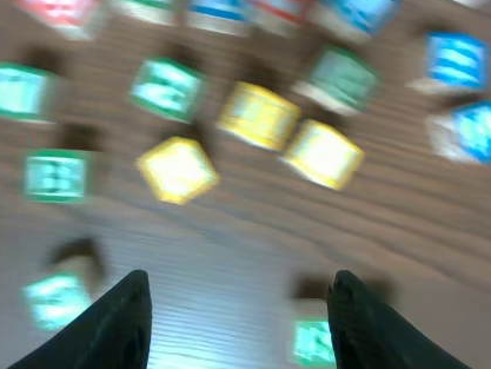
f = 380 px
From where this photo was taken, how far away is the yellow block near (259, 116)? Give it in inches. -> Approximately 9.1 in
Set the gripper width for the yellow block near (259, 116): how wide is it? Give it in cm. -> Approximately 3.3 cm
